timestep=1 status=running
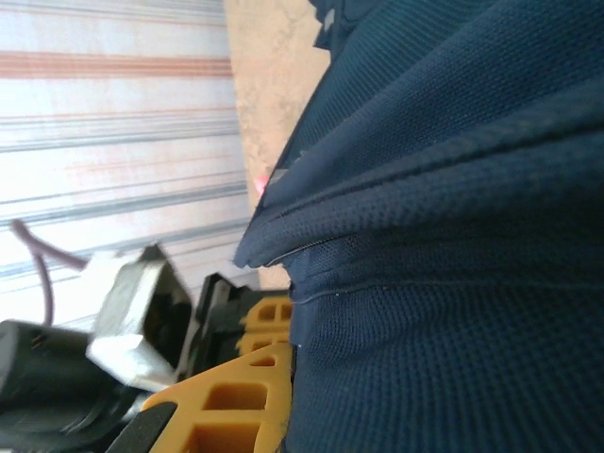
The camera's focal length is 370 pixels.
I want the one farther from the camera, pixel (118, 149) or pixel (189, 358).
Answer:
pixel (118, 149)
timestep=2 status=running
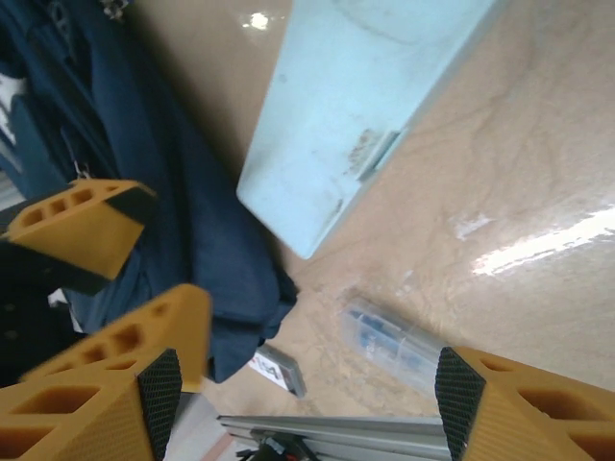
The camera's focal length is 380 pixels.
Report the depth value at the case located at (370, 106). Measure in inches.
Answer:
5.7
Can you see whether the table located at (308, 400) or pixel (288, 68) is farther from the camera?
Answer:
table located at (308, 400)
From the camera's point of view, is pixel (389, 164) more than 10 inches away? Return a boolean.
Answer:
False
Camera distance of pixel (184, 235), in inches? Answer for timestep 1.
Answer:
27.3
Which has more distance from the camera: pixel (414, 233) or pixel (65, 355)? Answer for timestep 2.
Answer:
pixel (414, 233)
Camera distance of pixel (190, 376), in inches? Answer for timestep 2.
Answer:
5.5
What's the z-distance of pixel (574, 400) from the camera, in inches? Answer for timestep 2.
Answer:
2.7
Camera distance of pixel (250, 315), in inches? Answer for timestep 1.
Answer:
8.2
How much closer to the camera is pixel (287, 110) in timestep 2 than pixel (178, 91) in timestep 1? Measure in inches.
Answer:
18.7
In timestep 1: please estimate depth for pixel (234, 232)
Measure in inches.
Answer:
29.1
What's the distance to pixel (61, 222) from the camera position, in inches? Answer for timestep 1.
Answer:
23.1
